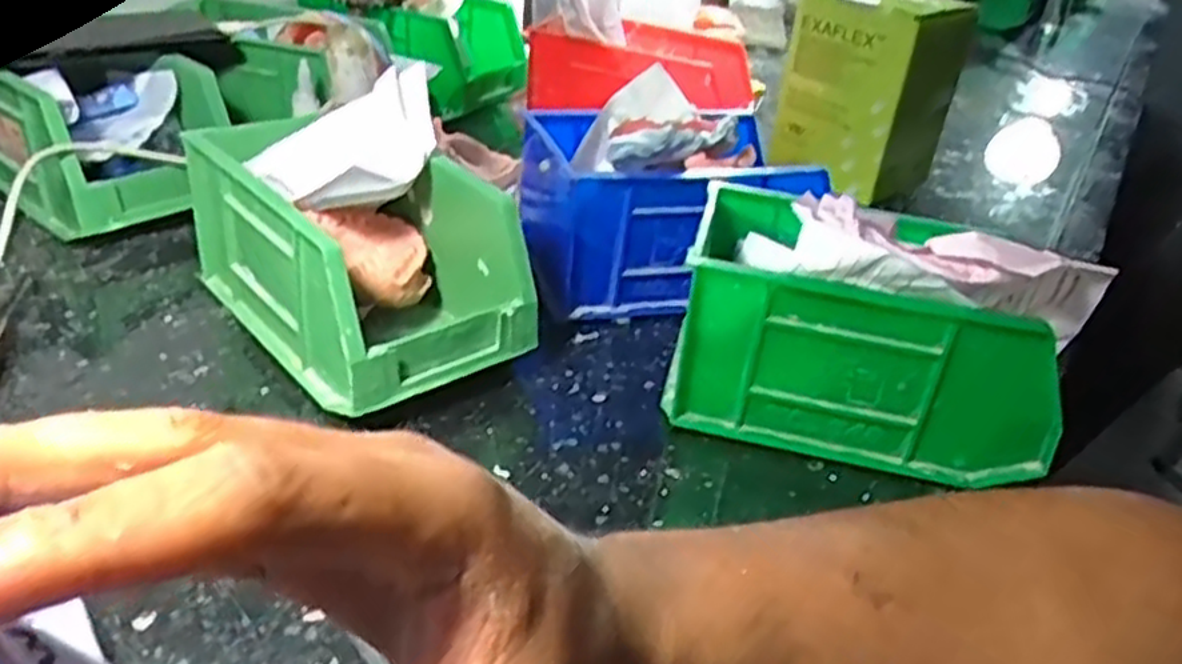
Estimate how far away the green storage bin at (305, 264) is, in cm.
44.8
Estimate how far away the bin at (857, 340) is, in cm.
42.6
